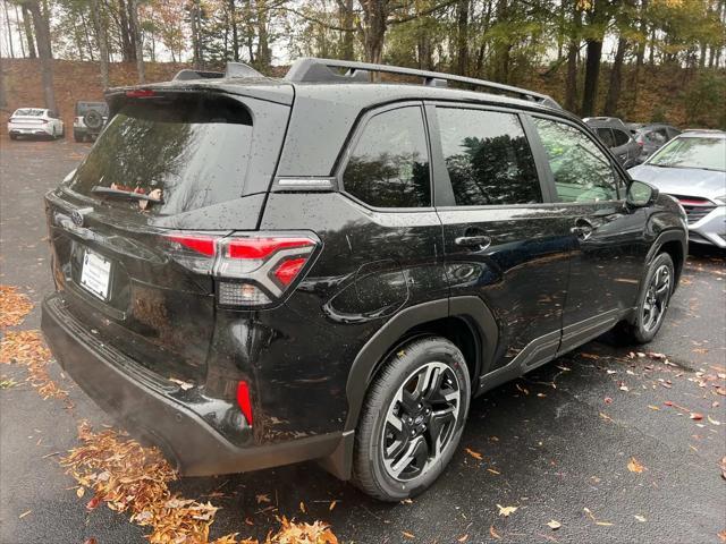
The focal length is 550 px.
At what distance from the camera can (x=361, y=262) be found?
210cm

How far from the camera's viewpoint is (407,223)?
2.29m

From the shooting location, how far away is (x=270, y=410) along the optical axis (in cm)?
198

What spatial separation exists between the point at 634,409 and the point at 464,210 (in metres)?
1.97

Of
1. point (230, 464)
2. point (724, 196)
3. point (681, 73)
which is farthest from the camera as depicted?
point (681, 73)

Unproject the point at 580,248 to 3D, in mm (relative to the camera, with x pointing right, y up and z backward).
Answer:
(1289, 138, -3258)

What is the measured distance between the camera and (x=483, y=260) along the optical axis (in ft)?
8.59

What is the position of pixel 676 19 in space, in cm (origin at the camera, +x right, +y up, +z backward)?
(962, 774, -1684)

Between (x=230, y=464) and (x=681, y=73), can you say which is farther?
(x=681, y=73)

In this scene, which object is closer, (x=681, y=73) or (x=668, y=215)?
(x=668, y=215)

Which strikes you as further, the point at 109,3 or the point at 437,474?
the point at 109,3

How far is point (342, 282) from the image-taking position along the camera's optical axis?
2045 mm

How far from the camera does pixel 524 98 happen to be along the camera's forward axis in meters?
3.30

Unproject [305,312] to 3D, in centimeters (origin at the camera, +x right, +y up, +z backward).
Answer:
(-20, -14, -196)

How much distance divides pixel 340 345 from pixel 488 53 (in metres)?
25.5

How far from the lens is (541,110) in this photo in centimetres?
321

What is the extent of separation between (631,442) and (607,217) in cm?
141

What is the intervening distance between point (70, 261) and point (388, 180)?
1.54 meters

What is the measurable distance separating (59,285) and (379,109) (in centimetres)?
183

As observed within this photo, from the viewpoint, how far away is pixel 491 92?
334 cm

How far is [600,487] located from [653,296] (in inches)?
90.8

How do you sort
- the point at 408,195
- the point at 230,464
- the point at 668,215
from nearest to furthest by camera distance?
the point at 230,464
the point at 408,195
the point at 668,215

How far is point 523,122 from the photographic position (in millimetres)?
3080
